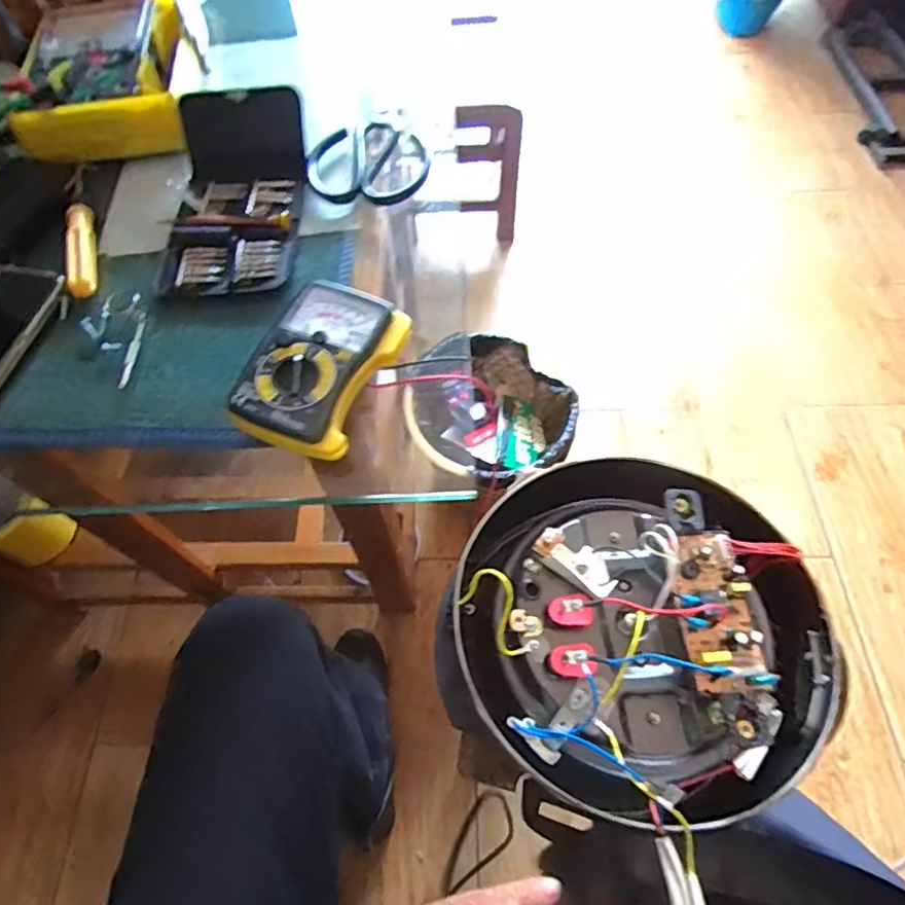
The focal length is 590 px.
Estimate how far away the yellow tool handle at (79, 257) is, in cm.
45.5
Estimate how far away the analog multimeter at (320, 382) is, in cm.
38.1
